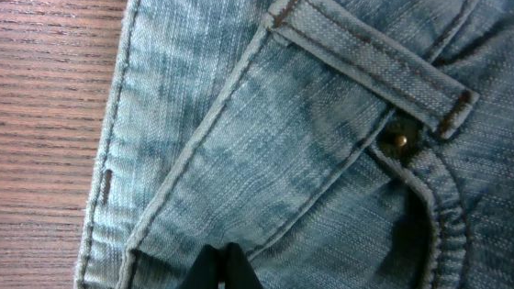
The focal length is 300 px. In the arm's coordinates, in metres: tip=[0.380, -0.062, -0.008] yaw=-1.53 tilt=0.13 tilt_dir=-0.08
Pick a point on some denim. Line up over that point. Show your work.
Denim: pixel (270, 75)
Where the gripper would land: (221, 258)
Offset right in the picture ≈ 0.011 m
Offset up in the picture ≈ 0.057 m
Picture right, in the arm's axes = (cos(yaw), sin(yaw)) = (cos(-1.53), sin(-1.53)) = (0.041, -0.999)
Picture up, in the arm's axes = (-sin(yaw), cos(yaw)) = (0.999, 0.041)
Move = offset right * picture right + offset up * picture up = 0.011 * (0.041, -0.999) + 0.057 * (0.999, 0.041) = (0.057, -0.009) m
Goal = tip + move = (0.380, -0.062) + (0.057, -0.009) = (0.437, -0.071) m
Length of the move = sqrt(0.057^2 + (-0.009)^2) = 0.058 m
Lined up before the move (within 0.02 m)? 0.058 >= 0.02, so no
